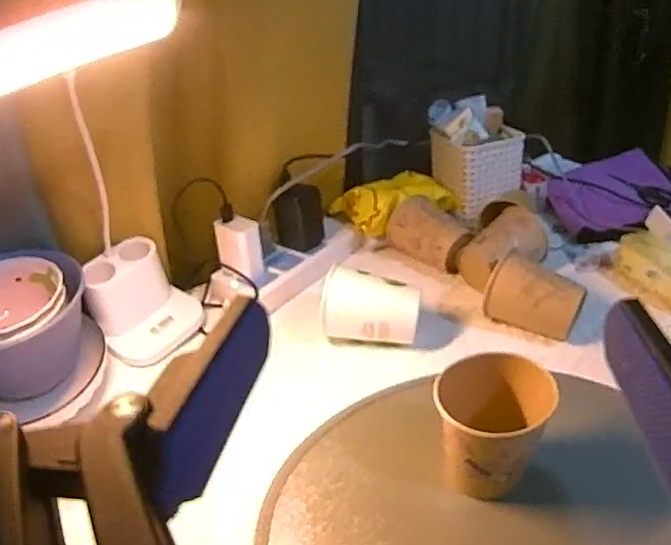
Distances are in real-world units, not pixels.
Going straight from point <119, 392> to point <166, 28> covers 30.1 cm.
Looking through the camera, point <615, 180> is about 61.9 cm away.
In this image, the depth of point <507, 45> is roughly 93.5 cm.
The range from the camera to point <119, 392> is 41.2 cm.
How much farther point <495, 122> is than point <166, 28> from the camera: 30.7 cm.
From the lens, point <501, 369> is about 31.1 cm away.
Point <539, 308> appears at a camera distance of 41.5 cm.
